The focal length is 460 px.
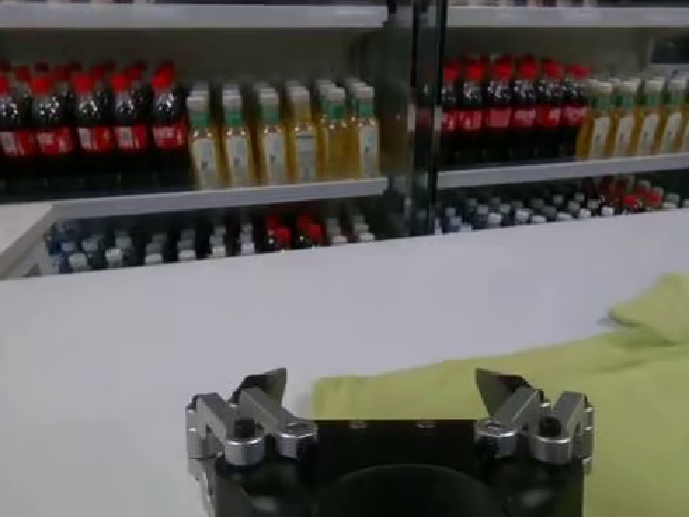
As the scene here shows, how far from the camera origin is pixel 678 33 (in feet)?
4.460

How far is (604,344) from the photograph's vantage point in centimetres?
38.6

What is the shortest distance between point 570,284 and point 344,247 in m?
0.254

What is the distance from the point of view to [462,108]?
1077mm

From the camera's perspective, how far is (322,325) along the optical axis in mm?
419

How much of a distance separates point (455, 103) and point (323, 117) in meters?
0.310

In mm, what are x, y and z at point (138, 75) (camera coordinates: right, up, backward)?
(-423, 375, -960)

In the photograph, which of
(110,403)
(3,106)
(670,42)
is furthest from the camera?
(670,42)

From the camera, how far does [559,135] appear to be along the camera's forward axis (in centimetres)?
115.9

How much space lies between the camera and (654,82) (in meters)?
1.166

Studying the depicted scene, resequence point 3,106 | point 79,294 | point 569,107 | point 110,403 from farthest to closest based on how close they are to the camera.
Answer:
point 569,107 → point 3,106 → point 79,294 → point 110,403

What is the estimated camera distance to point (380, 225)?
117.2 cm

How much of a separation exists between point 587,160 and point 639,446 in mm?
1073

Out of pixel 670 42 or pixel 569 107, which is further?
pixel 670 42

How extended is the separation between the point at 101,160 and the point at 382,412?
34.00 inches

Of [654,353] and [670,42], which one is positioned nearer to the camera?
[654,353]

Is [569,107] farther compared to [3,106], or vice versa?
[569,107]

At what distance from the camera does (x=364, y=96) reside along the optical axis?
1022mm

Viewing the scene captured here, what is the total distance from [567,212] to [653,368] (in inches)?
41.13

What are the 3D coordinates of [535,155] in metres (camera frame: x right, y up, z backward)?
(0.486, 0.261, -1.168)

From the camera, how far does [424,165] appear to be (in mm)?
992

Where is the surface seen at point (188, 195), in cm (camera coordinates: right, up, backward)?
(-32.8, 13.1, -98.4)

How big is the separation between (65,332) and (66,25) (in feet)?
2.291
